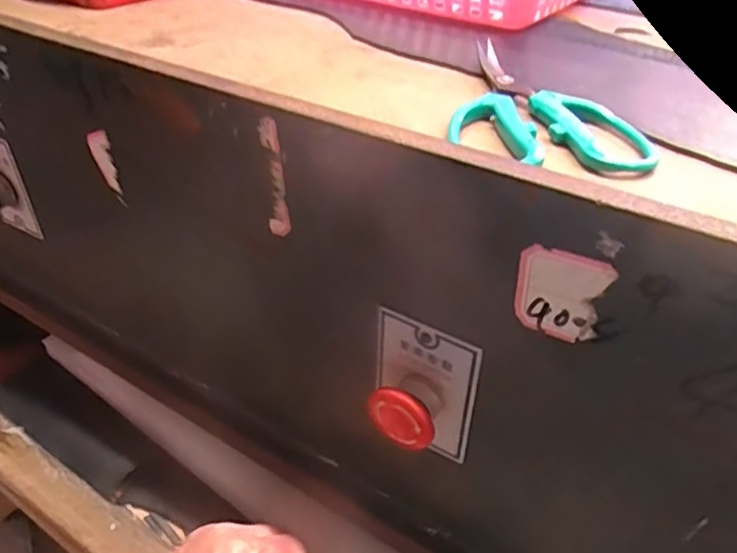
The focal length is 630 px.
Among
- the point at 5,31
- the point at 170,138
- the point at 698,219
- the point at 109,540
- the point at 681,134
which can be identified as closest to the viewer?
the point at 698,219

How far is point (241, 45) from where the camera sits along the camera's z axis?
437 mm

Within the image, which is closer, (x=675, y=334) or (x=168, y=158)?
(x=675, y=334)

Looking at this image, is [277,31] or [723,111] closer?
[723,111]

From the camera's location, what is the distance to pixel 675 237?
0.231 metres

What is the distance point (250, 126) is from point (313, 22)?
0.638 feet

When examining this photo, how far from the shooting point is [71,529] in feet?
1.534

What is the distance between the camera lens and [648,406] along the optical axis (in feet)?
0.903

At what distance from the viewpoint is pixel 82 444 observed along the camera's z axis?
530 mm

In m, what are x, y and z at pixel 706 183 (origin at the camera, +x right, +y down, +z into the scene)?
(0.154, -0.042, 0.286)

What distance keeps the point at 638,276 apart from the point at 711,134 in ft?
0.402

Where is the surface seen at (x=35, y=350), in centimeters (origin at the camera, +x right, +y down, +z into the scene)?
(-33.5, 7.4, 63.1)

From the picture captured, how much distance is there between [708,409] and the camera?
0.847 ft

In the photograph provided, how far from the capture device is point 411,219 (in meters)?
0.409

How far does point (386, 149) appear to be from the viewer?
14.20 inches

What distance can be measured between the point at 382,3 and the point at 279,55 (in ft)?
0.431

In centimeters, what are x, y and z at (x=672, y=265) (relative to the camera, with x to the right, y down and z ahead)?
(11.4, -0.4, 23.6)

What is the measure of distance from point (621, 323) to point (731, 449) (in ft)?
0.228

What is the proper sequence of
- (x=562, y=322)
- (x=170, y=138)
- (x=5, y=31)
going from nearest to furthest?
1. (x=562, y=322)
2. (x=170, y=138)
3. (x=5, y=31)

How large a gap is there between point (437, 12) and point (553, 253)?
0.297 metres

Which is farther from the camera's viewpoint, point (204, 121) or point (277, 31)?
point (277, 31)

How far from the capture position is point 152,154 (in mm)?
384

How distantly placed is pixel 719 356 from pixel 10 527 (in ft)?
2.598
